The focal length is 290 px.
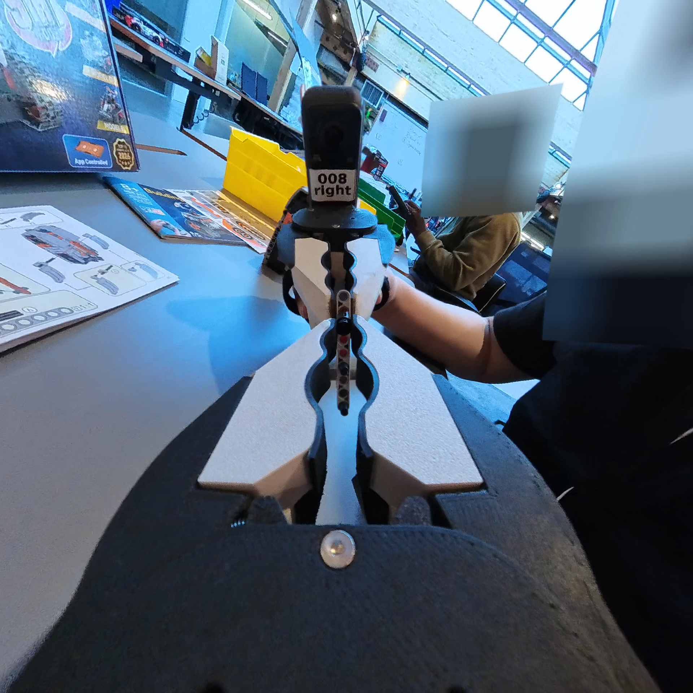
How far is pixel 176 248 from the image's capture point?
325 mm

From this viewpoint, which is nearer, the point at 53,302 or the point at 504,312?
the point at 53,302

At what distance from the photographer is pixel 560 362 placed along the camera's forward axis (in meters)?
0.295

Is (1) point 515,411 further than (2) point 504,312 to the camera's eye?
No

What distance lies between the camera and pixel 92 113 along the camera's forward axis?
296mm

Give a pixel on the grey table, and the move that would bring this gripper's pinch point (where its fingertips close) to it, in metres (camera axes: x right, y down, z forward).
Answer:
(131,393), offset (-0.131, 0.043, 0.025)

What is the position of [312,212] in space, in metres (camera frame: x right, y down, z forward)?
(-0.030, -0.118, 0.255)

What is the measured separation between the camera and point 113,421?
16.2 cm

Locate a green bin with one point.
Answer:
(382, 210)

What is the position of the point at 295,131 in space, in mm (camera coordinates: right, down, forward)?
(-715, -3011, 4073)

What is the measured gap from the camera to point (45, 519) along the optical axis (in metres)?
0.121

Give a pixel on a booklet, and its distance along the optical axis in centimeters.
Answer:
[195, 217], 39.7 centimeters

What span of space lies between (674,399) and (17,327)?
421 millimetres

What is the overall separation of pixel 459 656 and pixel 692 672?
0.763 ft

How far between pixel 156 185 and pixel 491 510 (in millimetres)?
538

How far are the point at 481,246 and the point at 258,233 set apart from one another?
0.942 metres

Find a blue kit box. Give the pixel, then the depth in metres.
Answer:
(56,94), 0.261 metres

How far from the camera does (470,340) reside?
0.396 metres

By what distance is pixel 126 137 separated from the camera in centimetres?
33.9

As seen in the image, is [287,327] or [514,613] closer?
[514,613]

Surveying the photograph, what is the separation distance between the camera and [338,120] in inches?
8.18

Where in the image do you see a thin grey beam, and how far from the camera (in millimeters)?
[343, 369], 143 millimeters

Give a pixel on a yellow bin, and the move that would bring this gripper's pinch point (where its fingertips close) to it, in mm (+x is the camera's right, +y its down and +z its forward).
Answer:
(262,176), offset (-154, -299, 383)
